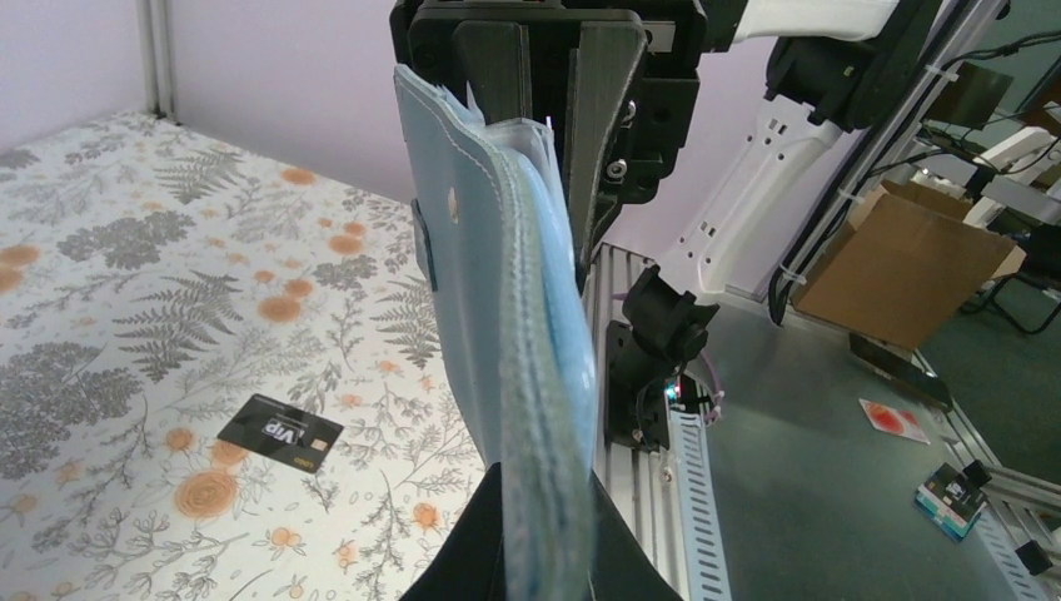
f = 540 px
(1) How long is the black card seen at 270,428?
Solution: 8.5 cm
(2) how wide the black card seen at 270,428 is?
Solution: 4.8 cm
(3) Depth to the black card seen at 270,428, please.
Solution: 45.6 cm
